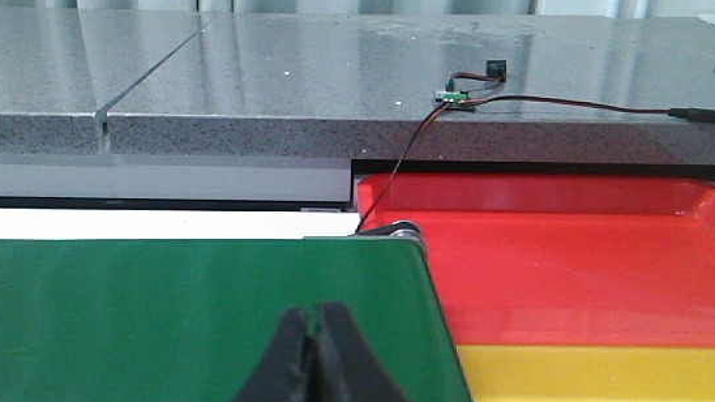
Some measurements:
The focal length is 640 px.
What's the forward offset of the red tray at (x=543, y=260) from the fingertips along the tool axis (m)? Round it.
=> 0.37
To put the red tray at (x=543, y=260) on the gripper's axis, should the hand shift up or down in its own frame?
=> down
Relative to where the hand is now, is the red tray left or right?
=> right
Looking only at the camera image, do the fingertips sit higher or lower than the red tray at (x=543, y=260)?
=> lower
